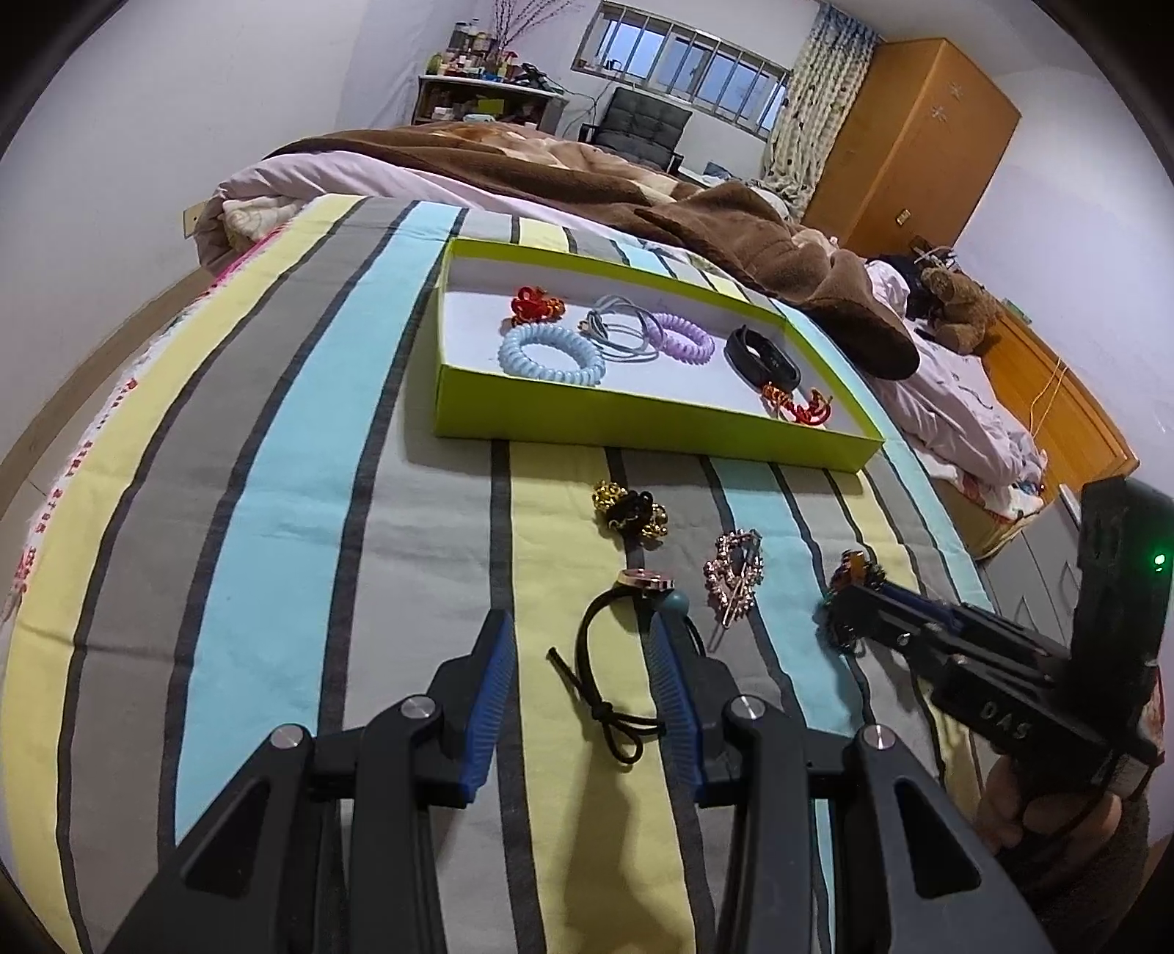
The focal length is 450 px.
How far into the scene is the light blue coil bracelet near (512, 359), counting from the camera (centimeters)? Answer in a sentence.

It's 21.3 centimetres away.

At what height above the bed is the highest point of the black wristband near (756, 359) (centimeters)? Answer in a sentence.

Its top is 1.6 centimetres up.

